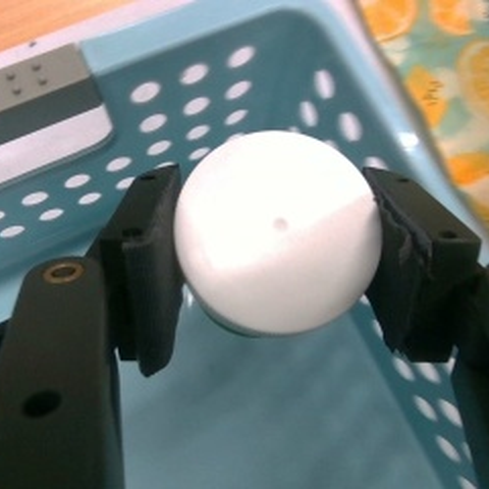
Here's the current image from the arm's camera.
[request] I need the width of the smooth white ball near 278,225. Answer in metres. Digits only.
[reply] 0.045
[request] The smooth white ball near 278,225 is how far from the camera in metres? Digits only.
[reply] 0.093
